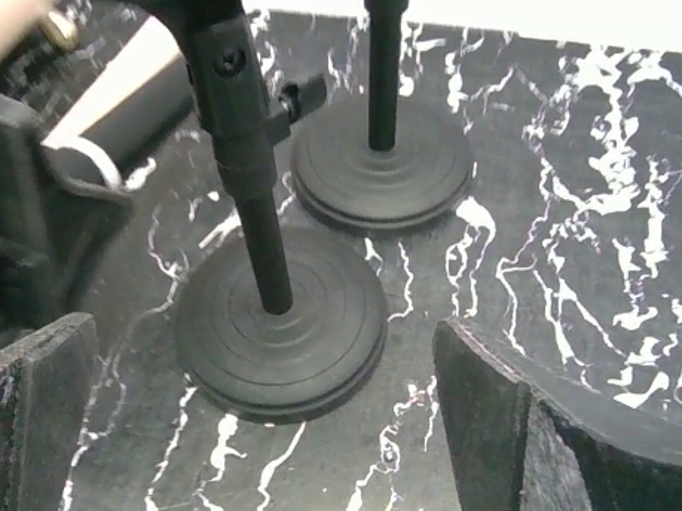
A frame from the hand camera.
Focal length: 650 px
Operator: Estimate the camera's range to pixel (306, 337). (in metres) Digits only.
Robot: 0.321
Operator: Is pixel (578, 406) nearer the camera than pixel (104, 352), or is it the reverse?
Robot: pixel (578, 406)
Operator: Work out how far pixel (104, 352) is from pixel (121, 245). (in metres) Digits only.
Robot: 0.071
